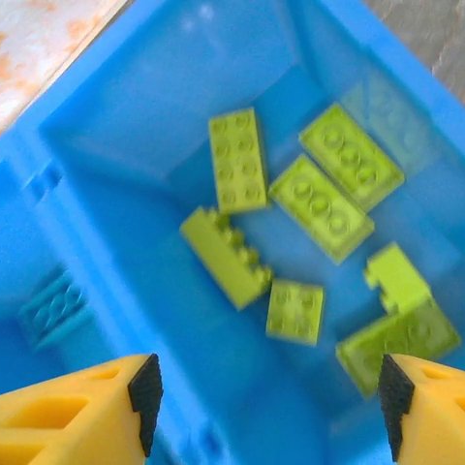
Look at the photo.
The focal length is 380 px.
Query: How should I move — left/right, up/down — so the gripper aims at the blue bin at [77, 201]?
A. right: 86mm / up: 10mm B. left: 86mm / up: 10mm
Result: B
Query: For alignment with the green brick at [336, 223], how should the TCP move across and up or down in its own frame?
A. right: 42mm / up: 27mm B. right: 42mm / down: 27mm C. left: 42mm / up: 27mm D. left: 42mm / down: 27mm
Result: B
